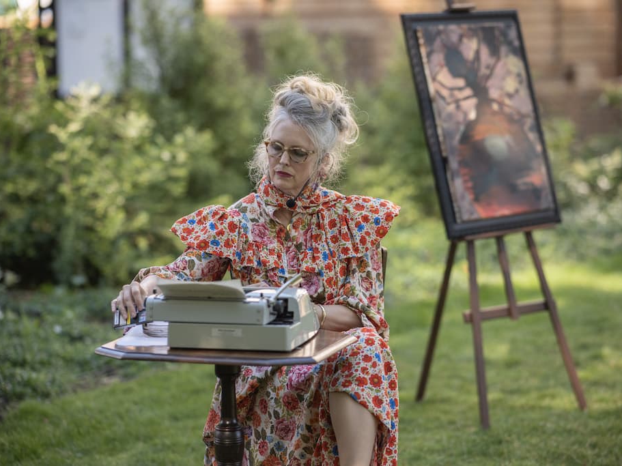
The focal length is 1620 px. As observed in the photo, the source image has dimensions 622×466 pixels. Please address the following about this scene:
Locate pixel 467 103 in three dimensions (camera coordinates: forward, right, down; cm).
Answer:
(786, 76, -63)

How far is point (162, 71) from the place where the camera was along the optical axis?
15.9 meters

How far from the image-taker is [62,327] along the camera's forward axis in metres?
9.86

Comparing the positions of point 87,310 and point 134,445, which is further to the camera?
point 87,310

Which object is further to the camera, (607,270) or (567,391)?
(607,270)

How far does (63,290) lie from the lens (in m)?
11.7

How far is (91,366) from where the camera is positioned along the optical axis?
9.09 metres

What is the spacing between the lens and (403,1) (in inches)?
944

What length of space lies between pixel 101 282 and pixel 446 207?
203 inches

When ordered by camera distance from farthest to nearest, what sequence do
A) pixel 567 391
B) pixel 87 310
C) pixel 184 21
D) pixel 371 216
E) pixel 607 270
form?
1. pixel 184 21
2. pixel 607 270
3. pixel 87 310
4. pixel 567 391
5. pixel 371 216

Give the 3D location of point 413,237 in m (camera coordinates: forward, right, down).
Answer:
(16.65, 1.05, 0.05)

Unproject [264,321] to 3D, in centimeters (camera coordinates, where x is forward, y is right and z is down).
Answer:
(413, -12, 22)

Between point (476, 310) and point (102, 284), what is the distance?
5.15 m

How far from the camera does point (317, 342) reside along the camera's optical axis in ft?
14.6

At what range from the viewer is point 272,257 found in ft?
17.5

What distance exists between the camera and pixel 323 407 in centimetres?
501

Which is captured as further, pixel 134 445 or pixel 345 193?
pixel 345 193

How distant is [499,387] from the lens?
881 cm

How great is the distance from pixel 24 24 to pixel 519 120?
5403 mm

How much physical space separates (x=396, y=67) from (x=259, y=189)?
14.5 meters

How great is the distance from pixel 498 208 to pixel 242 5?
53.3 feet

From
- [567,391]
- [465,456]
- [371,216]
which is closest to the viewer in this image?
[371,216]

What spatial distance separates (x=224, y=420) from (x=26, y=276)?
8.42 m
